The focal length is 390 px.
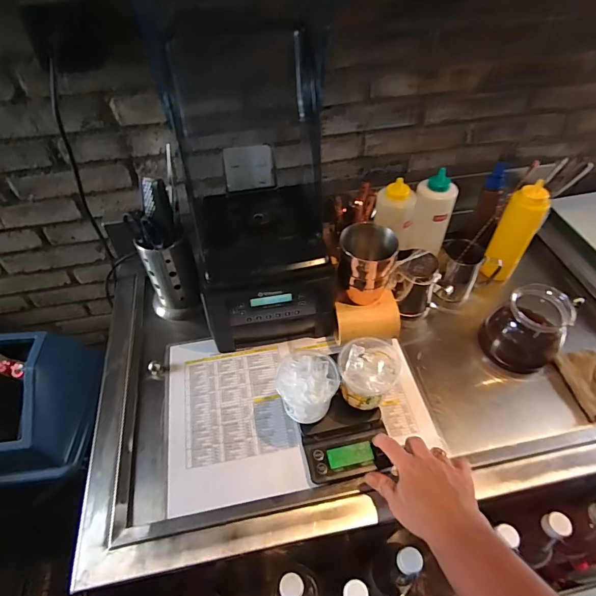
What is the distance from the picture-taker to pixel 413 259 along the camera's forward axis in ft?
2.397

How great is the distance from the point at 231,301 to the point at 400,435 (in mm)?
330

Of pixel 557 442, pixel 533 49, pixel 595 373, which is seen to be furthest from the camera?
pixel 533 49

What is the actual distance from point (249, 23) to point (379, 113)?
29.5 centimetres

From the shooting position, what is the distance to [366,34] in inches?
26.32

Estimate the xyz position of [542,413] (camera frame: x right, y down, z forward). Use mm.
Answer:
(409, 193, 658)

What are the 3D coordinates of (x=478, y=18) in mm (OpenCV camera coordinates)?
(312, -484, 682)

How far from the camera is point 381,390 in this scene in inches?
21.80

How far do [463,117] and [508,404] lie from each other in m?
0.585

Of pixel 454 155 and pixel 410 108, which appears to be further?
pixel 454 155

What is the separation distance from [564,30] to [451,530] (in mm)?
884

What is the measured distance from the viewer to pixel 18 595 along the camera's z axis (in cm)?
113.8

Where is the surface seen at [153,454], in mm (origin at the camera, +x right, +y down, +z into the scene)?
(-216, 233, 587)

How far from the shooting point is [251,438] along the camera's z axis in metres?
0.600

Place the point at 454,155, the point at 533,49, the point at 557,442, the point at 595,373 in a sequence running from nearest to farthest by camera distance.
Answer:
the point at 557,442 → the point at 595,373 → the point at 533,49 → the point at 454,155

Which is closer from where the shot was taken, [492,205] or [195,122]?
[195,122]

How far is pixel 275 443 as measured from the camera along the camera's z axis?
0.594m

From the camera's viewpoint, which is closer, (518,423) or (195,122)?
(518,423)

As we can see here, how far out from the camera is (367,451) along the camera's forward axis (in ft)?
1.890

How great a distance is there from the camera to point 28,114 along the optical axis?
26.96 inches

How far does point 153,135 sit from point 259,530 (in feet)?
2.267

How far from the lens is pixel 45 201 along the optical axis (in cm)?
80.0

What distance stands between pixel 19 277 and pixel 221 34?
70.0 centimetres
